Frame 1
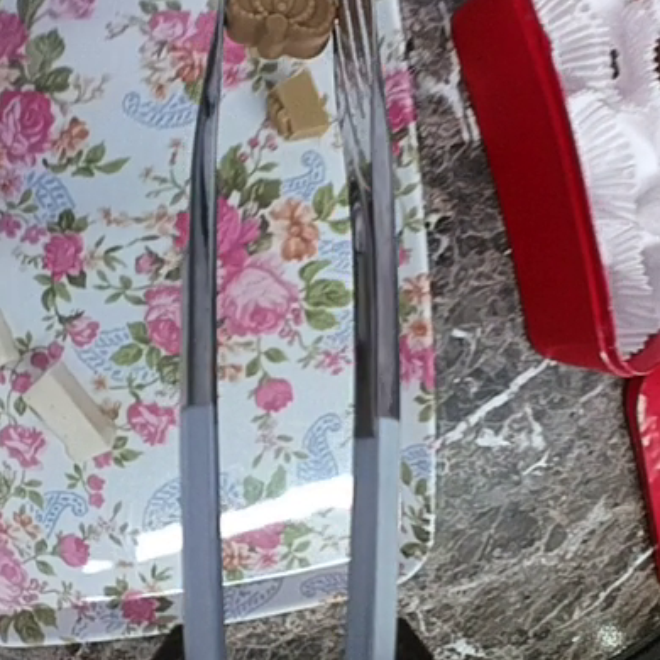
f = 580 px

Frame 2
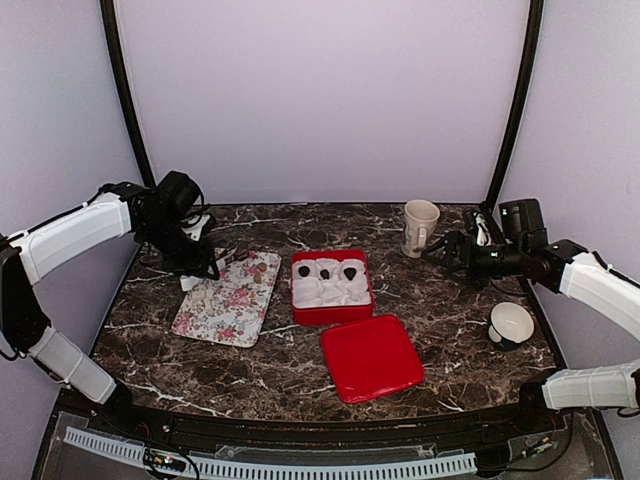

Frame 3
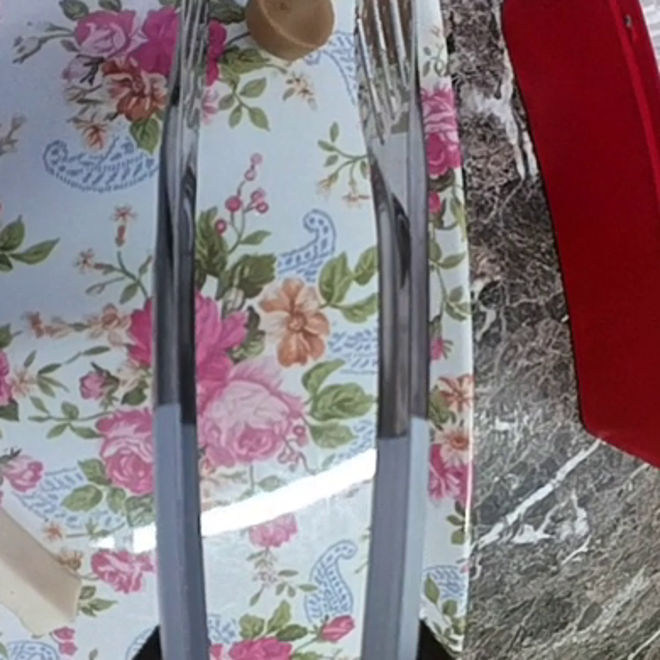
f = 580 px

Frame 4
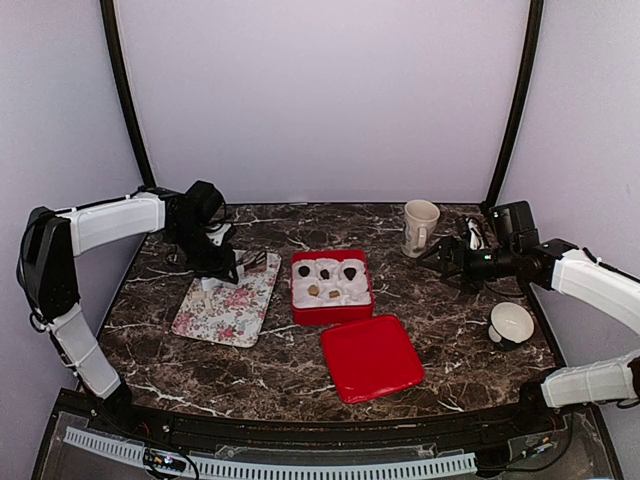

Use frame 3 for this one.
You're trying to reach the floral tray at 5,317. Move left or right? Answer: left
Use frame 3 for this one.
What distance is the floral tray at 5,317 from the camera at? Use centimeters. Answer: approximately 14.7 centimeters
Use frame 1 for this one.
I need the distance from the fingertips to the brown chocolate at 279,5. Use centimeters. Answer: approximately 12.8 centimeters
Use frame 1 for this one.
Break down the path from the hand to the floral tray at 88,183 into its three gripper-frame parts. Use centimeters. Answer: left 7.4 centimeters / up 5.6 centimeters / forward 15.0 centimeters
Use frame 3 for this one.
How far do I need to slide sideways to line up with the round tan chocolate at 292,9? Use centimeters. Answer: right 0.1 centimeters
